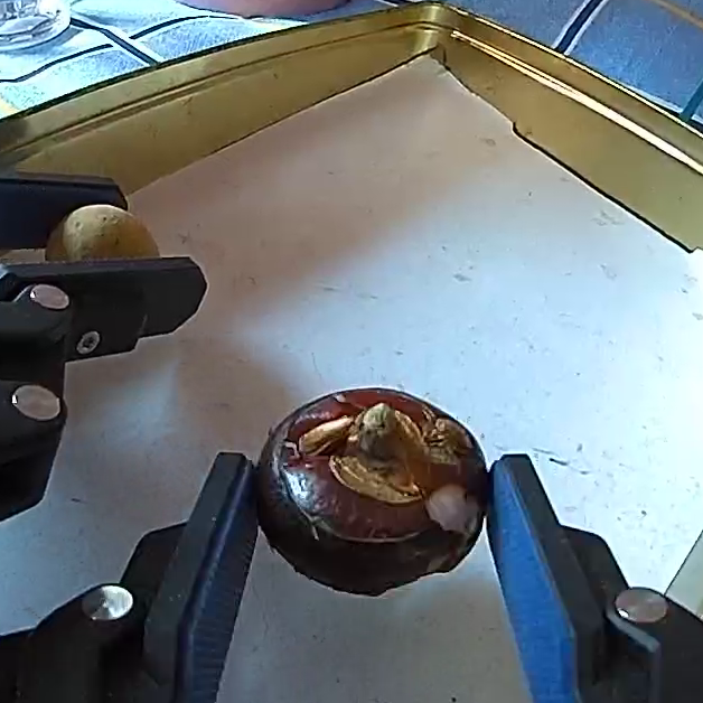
the dark fruit physical width: 4 centimetres
